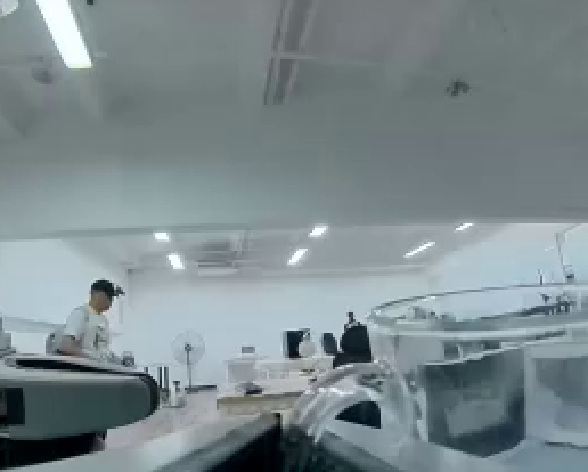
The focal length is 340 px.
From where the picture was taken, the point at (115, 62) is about 2.612 m away.
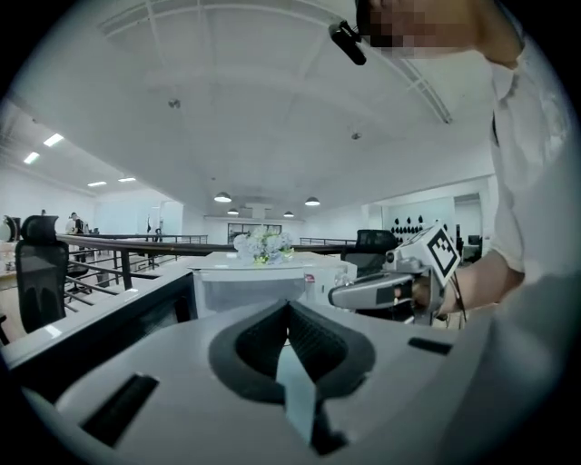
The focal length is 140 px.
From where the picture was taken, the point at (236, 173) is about 4.811 m away.
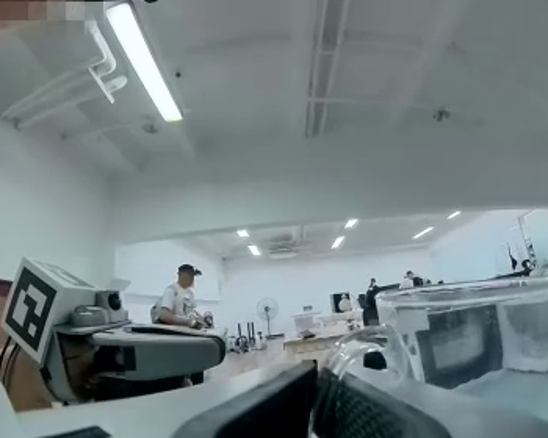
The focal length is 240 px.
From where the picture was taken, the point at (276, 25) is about 1.927 m away.
